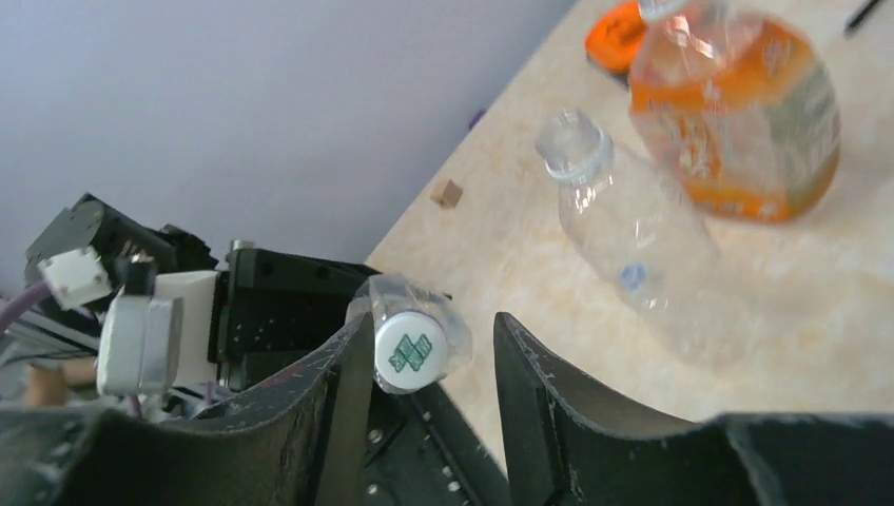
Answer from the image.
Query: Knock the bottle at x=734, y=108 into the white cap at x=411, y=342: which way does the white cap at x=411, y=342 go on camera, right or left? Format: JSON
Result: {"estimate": "left"}
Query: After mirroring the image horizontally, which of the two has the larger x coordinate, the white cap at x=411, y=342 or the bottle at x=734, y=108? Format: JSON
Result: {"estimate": "the white cap"}
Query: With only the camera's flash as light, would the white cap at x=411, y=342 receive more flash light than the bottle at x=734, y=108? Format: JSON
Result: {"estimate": "yes"}
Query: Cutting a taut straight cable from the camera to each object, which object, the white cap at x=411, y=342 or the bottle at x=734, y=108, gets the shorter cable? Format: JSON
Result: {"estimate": "the white cap"}
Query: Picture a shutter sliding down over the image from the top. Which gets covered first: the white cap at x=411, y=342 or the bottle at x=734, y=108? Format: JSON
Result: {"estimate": "the bottle"}
